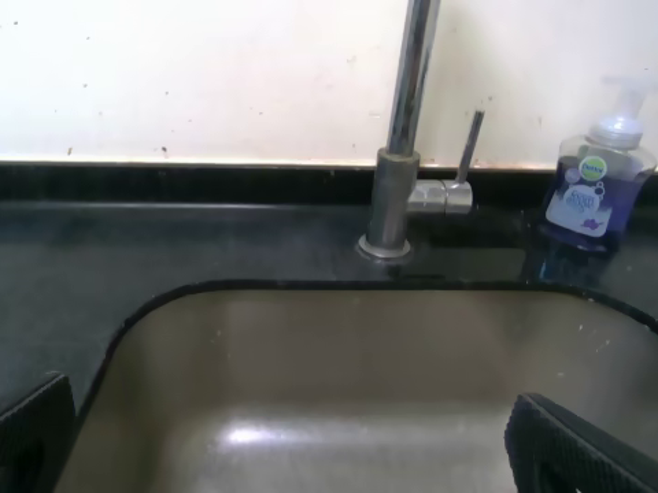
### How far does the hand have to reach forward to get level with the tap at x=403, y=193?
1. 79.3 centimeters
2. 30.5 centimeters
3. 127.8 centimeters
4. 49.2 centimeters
2

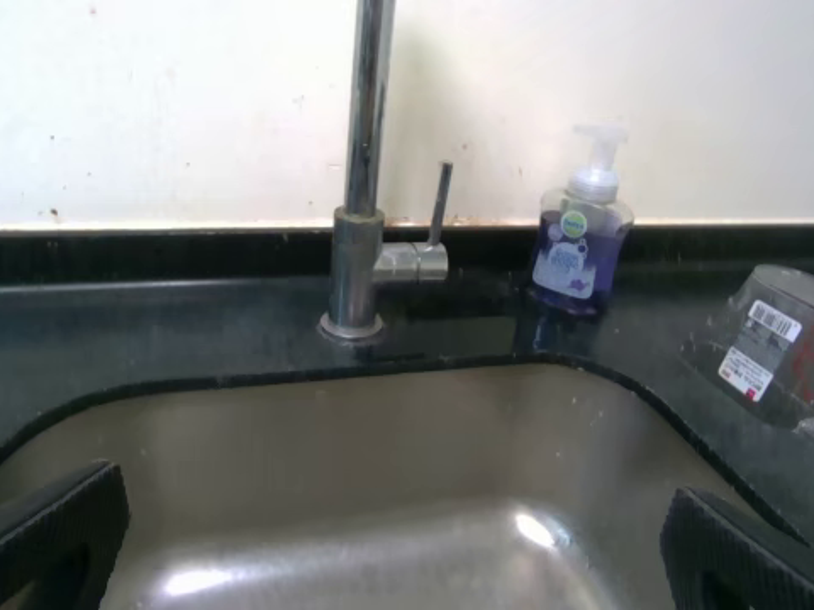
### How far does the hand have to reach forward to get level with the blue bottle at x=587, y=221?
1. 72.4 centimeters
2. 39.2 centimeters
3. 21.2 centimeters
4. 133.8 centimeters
2

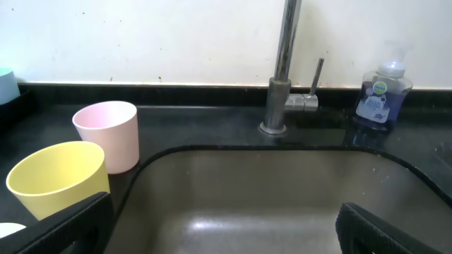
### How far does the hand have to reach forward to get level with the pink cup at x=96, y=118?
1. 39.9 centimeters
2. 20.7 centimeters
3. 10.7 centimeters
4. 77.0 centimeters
2

